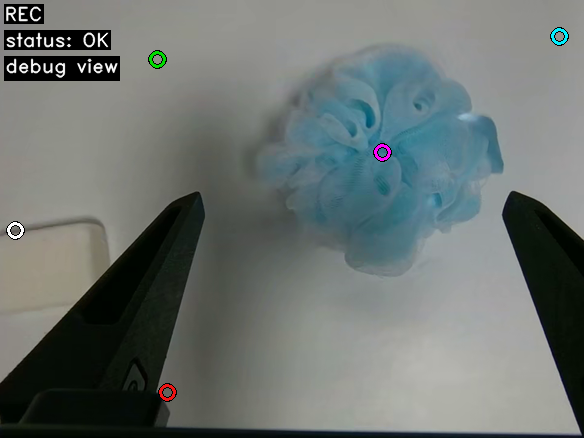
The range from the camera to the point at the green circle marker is 34.1cm.
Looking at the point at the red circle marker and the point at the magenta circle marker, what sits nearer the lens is the point at the magenta circle marker.
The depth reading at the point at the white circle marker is 33.4cm.
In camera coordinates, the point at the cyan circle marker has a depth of 31.9cm.
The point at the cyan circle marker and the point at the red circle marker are 43.2cm apart.
